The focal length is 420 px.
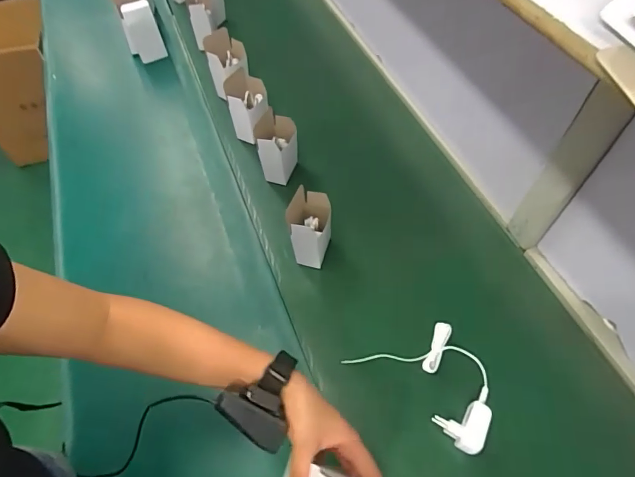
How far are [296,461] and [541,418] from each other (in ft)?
1.601

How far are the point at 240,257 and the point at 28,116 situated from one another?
148.2 cm

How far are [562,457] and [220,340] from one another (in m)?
0.585

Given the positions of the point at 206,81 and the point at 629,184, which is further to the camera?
the point at 206,81

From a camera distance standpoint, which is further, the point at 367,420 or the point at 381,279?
the point at 381,279

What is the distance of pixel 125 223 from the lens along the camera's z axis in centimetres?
107.4

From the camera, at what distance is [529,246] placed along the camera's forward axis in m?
0.725

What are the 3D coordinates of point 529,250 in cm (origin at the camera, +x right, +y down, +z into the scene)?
(35.0, 1.9, 72.3)

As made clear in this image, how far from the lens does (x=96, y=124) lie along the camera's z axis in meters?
1.023

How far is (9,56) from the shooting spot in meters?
1.569

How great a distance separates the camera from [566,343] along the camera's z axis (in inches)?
27.19

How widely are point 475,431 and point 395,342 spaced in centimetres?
23.2

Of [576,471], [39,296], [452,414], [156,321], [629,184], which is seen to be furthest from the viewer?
[576,471]

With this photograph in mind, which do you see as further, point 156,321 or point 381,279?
point 381,279

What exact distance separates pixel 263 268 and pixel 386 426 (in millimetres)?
310

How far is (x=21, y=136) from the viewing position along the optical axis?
171.2cm

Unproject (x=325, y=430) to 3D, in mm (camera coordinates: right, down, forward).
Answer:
(7, 186, 416)

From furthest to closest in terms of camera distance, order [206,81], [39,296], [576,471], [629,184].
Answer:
[206,81], [576,471], [629,184], [39,296]

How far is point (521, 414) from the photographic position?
2.337 feet

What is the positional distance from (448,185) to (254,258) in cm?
54.2

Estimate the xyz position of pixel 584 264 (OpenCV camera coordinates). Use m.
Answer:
(0.396, 0.039, 0.652)

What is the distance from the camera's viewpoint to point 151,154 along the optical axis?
39.78 inches

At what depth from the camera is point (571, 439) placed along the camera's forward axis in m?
0.680
